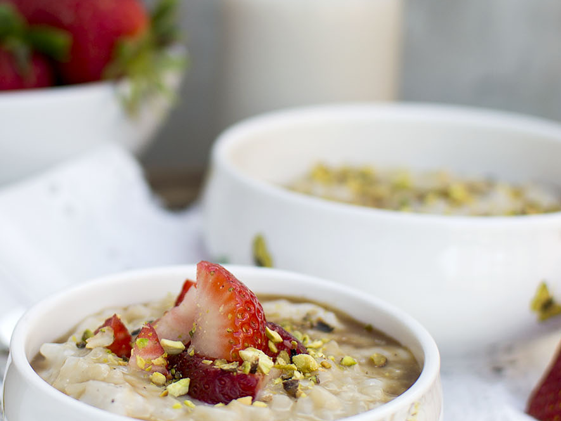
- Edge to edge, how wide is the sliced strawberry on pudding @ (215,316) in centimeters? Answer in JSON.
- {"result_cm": 3}
